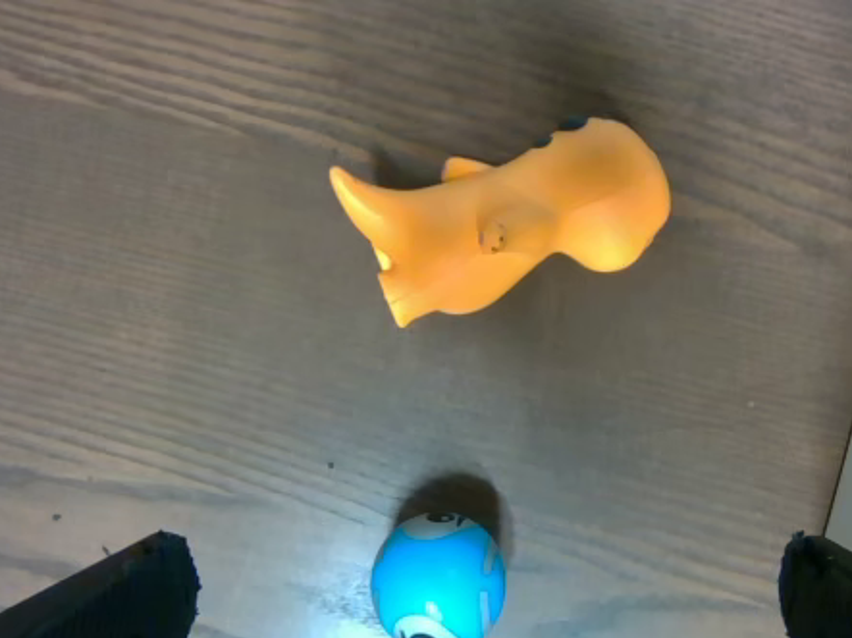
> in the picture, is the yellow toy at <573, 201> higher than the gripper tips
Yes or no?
Yes.
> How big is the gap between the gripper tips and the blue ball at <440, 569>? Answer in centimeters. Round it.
My estimate: 17 centimeters.
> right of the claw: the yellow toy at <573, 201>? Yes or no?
yes
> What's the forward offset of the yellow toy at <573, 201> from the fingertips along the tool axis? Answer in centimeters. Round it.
19 centimeters in the pointing direction.
